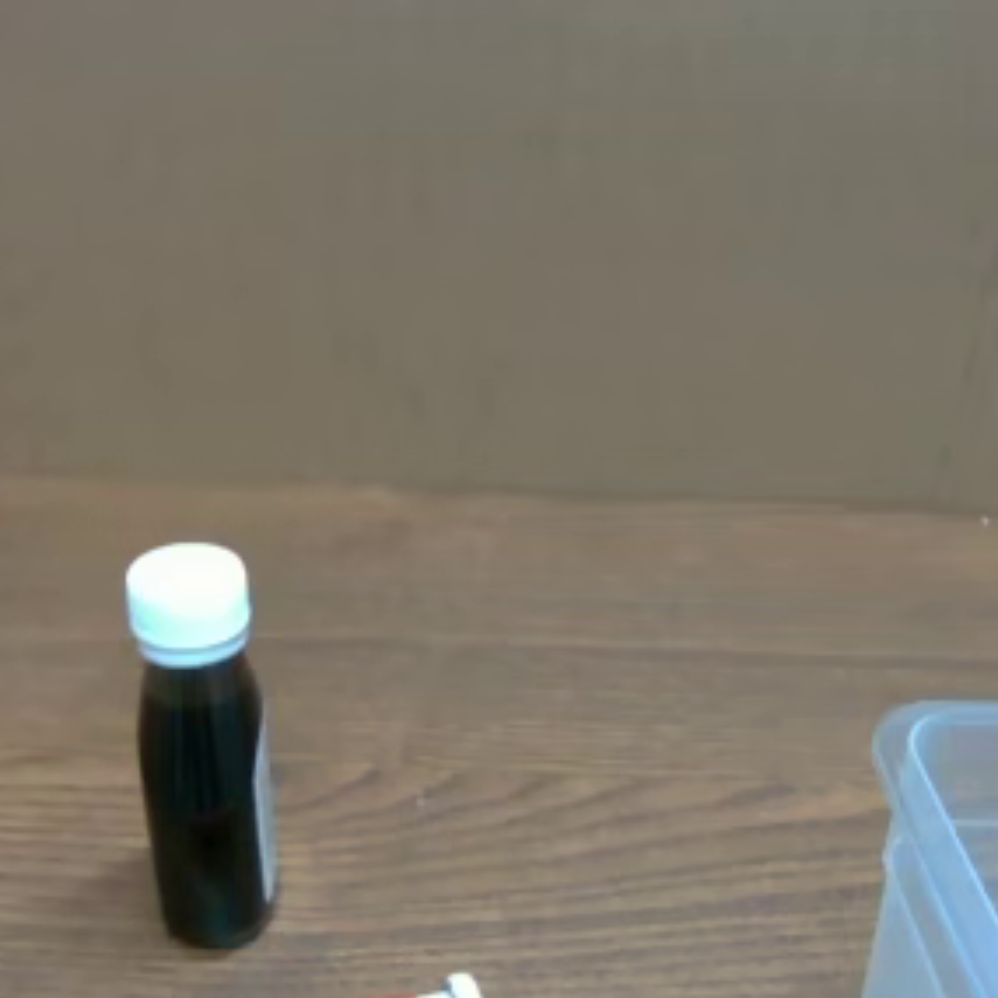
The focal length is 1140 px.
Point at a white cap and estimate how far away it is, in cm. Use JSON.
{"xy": [183, 576], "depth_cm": 28.5}
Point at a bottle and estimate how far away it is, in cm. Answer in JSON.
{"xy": [208, 779], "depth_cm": 29.7}
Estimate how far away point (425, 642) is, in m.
0.481
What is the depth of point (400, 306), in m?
0.571
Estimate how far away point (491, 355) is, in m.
0.583
